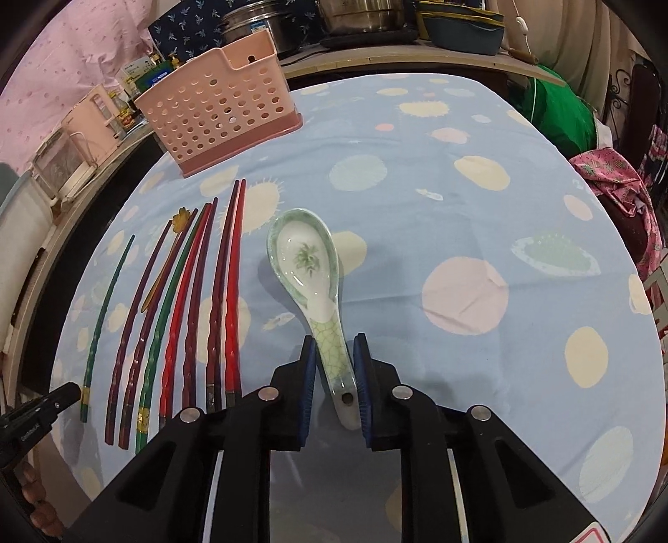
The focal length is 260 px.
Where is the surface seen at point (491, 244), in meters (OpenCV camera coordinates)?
(0.094, -0.022, 0.136)

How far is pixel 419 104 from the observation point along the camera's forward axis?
261 millimetres

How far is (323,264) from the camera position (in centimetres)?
14.0

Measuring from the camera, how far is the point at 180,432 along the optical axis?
0.06 metres

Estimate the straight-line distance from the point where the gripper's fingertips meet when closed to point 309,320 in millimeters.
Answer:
22

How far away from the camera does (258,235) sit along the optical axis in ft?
0.62

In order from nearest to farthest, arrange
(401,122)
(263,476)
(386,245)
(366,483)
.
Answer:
(263,476), (366,483), (386,245), (401,122)

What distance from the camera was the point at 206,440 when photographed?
6.1cm

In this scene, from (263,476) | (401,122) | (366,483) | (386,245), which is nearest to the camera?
(263,476)

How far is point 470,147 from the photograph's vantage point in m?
0.19

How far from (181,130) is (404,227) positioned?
0.30m

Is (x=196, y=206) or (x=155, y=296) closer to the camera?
(x=155, y=296)

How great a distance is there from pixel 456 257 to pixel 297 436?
0.403ft

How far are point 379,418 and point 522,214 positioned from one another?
6.43 inches

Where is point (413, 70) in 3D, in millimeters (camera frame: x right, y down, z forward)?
(173, -463, 412)

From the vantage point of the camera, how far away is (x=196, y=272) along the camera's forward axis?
0.597 feet

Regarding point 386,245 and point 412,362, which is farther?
point 386,245

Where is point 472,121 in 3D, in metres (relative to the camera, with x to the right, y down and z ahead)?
(0.153, -0.178, 0.219)

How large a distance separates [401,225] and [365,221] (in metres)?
0.03

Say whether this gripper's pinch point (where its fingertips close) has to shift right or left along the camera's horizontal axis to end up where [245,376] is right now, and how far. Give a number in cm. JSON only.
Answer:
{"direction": "left", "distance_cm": 5.2}

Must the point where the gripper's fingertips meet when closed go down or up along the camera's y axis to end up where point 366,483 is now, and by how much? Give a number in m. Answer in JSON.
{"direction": "down", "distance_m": 0.055}

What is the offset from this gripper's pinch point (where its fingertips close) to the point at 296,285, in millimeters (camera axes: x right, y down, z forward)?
(-22, -34, 10)

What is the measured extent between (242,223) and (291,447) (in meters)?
0.18

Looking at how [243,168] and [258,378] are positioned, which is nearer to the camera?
[258,378]

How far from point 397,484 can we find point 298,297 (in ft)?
0.35

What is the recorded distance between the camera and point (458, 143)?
7.77 inches

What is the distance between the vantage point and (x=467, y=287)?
0.414ft
